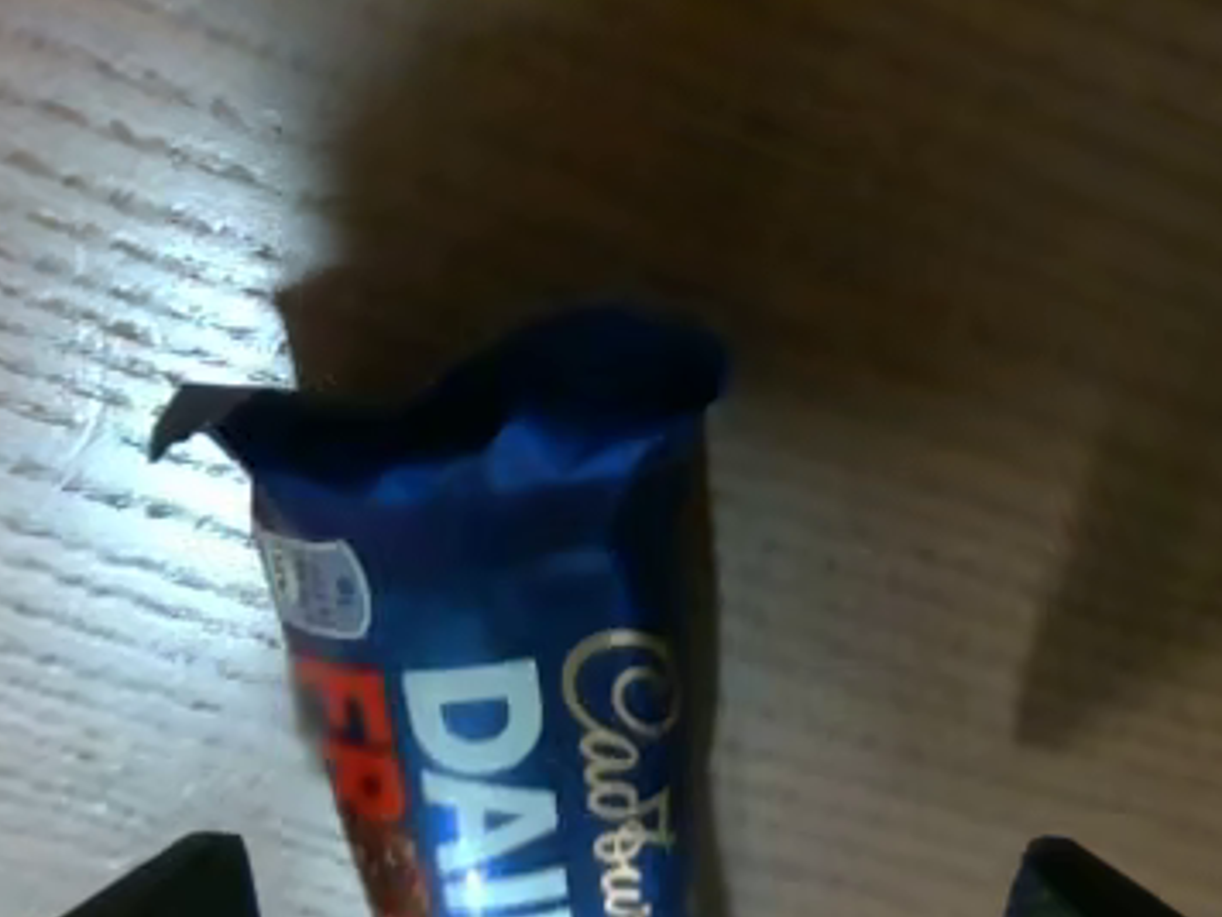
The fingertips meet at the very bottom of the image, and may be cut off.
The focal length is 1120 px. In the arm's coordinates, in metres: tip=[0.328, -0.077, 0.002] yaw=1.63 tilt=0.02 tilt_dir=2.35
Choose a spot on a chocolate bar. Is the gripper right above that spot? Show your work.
Chocolate bar: pixel (513, 671)
Where the gripper would land: (607, 894)
Gap right in the image ≈ -0.006 m
Gap up in the image ≈ 0.028 m
Image right, in the arm's axes = (cos(yaw), sin(yaw)) = (cos(1.63), sin(1.63)) = (-0.059, 0.998)
Image up, in the arm's axes = (-sin(yaw), cos(yaw)) = (-0.998, -0.059)
Move = gap right × image right + gap up × image up = -0.006 × (-0.059, 0.998) + 0.028 × (-0.998, -0.059) = (-0.028, -0.008) m
New position = tip + move = (0.328, -0.077) + (-0.028, -0.008) = (0.300, -0.085) m
Length of the move = √((-0.028)² + (-0.008)²) = 0.029 m
Lined up (within 0.02 m)? 0.029 ≥ 0.02, so no
